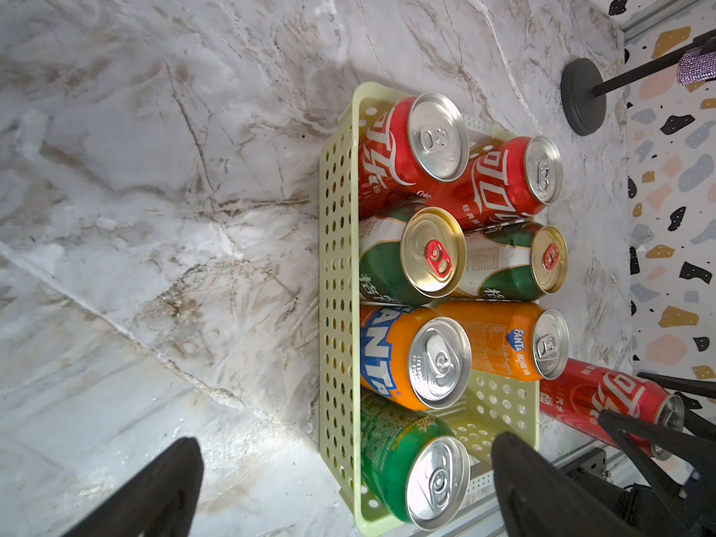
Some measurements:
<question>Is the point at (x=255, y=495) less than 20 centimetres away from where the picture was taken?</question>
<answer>No.</answer>
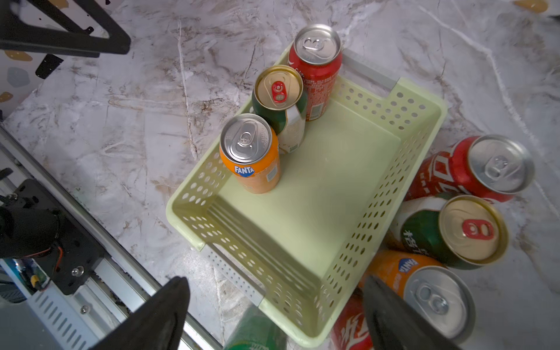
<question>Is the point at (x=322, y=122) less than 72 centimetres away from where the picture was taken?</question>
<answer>Yes.</answer>
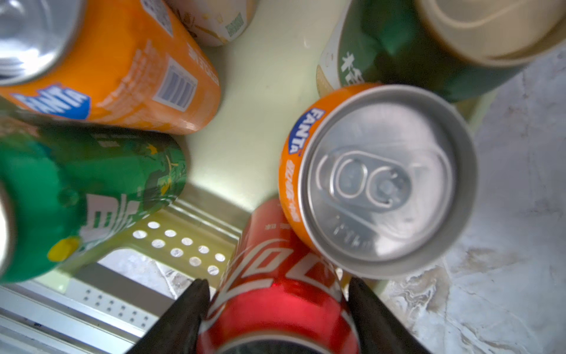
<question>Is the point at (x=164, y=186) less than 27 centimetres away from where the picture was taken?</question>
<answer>Yes.</answer>
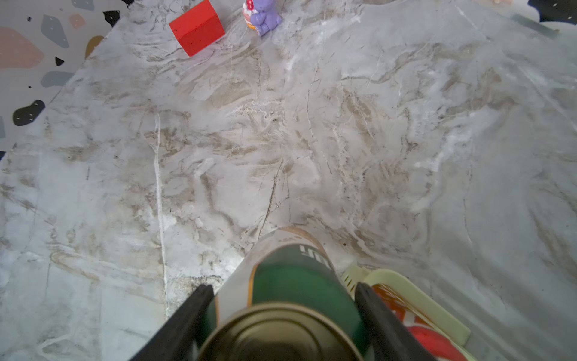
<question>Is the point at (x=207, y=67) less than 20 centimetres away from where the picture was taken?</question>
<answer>No.</answer>
